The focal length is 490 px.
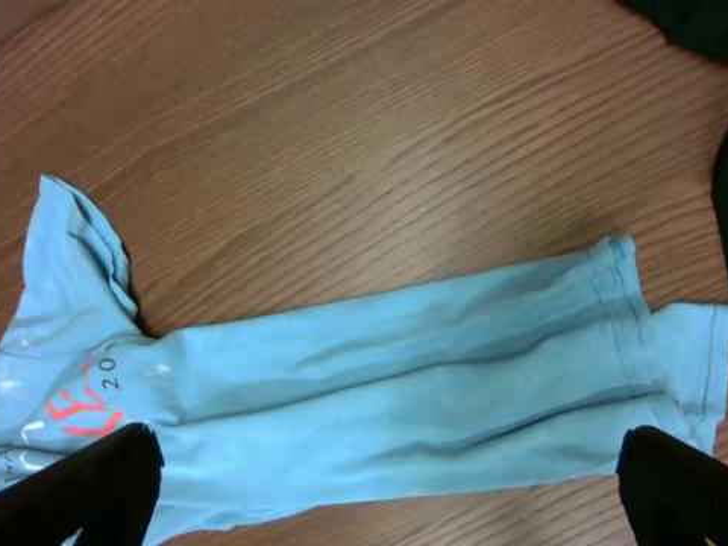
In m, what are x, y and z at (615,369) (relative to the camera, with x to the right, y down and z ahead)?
(0.191, 0.073, 0.364)

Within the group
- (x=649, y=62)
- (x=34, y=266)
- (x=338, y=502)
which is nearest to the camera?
(x=649, y=62)

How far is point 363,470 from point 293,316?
0.455 feet

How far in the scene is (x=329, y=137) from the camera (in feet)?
1.322

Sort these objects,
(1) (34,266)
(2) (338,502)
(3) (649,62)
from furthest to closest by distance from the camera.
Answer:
(1) (34,266)
(2) (338,502)
(3) (649,62)

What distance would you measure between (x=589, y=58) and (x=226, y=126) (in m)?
0.295

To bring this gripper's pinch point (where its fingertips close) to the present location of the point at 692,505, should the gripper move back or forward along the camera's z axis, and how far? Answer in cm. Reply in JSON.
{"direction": "back", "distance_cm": 2.4}

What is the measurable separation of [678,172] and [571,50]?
0.122 meters

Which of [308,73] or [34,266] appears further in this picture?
[34,266]

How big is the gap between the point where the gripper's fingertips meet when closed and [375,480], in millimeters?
334

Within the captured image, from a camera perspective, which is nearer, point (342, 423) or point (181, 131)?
point (342, 423)

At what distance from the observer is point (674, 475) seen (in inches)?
2.96

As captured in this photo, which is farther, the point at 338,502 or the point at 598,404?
the point at 338,502

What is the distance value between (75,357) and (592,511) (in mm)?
450

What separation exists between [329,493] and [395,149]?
0.286m

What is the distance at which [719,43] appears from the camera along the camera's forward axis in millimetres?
332

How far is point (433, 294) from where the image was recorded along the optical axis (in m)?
0.392

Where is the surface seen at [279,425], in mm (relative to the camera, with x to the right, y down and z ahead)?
(-68, 124, 405)

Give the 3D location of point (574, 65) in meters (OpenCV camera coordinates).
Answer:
(0.160, -0.158, 0.364)

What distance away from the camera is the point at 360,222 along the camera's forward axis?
40.1 centimetres

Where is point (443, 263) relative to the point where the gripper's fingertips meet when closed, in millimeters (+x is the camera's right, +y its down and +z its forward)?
(59, -42, 295)

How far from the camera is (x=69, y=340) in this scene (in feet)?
1.436

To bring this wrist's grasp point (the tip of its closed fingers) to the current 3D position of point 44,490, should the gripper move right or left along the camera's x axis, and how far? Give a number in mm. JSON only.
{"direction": "left", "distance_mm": 47}

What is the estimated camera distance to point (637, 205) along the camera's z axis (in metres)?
0.361

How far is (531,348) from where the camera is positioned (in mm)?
375

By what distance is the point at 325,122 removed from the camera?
40.3cm

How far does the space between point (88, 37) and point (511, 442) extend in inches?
19.59
